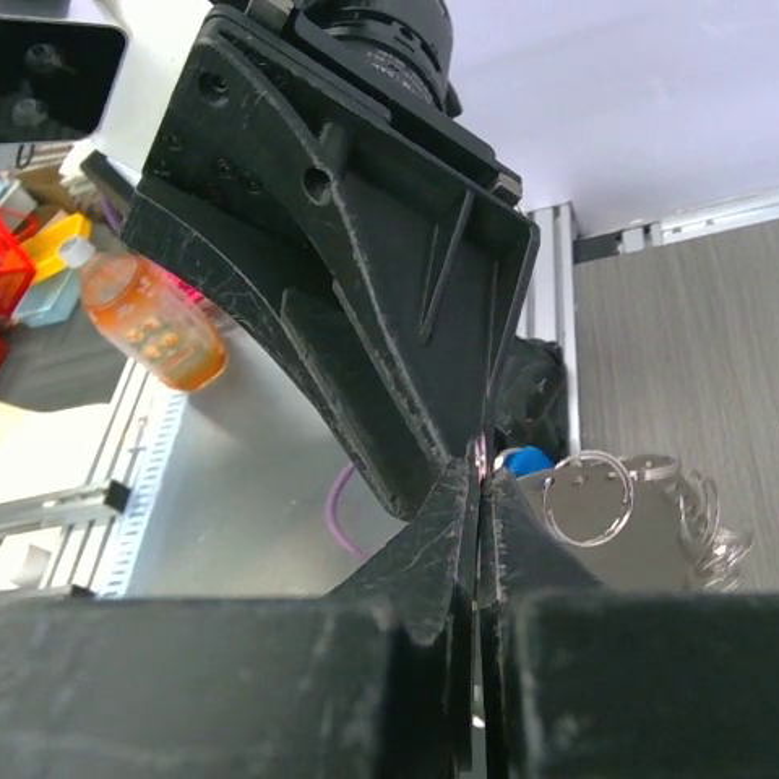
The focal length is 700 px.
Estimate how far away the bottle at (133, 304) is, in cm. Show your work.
Actual size ≈ 20.3 cm
Edge pixels: (67, 241), (212, 380)
Apparent size = √((212 - 67)² + (380 - 241)²) = 201 px
Depth = focal length · actual size / apparent size = 700 · 20.3 / 201 = 70.7 cm
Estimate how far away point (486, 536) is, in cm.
10.5
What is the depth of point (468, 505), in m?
0.117
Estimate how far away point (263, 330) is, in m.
0.195
